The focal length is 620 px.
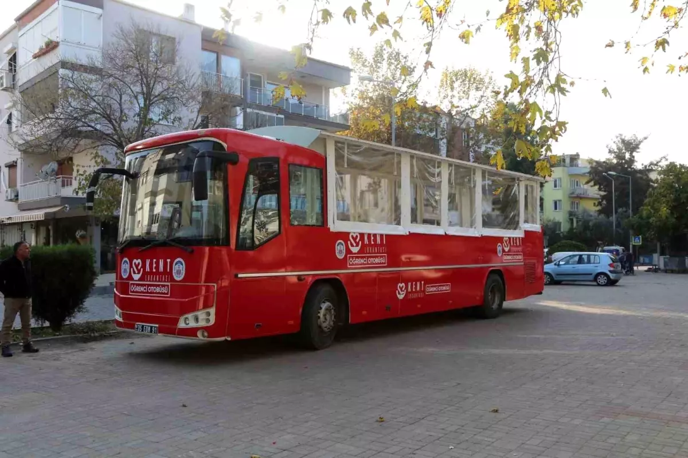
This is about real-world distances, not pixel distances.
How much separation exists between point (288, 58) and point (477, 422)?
29635mm

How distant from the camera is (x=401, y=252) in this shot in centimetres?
1174

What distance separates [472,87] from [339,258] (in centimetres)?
3022

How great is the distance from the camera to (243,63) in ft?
113

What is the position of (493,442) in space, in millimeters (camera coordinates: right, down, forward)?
(1269, 1811, 5250)

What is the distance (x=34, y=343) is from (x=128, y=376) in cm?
338

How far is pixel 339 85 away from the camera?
3997cm

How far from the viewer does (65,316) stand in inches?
447

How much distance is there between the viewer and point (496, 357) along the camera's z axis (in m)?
9.40

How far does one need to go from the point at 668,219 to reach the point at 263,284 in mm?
42578

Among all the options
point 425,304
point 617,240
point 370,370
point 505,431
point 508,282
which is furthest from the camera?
point 617,240

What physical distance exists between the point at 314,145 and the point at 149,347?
14.4 feet

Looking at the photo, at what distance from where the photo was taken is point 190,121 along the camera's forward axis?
2011 cm

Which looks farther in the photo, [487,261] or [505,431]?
[487,261]

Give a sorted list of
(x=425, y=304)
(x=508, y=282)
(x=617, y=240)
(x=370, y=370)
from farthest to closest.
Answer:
(x=617, y=240), (x=508, y=282), (x=425, y=304), (x=370, y=370)

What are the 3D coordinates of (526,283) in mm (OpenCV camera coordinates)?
(4753, 1422, 16141)

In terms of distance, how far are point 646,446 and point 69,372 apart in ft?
22.8

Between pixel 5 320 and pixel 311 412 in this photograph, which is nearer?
pixel 311 412

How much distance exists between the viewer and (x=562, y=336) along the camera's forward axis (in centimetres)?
1177

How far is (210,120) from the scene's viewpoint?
19.4 m

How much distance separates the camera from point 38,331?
1127 centimetres

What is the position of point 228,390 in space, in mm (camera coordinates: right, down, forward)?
(-1357, 1893, 7262)

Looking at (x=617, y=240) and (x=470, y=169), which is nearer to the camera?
(x=470, y=169)
